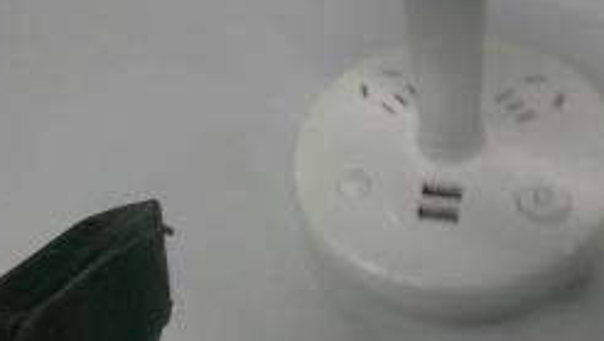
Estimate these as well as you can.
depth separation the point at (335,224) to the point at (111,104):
113 mm
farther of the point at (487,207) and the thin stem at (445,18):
the point at (487,207)
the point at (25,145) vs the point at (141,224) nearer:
the point at (141,224)
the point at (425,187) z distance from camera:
175 mm
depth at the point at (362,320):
183 mm
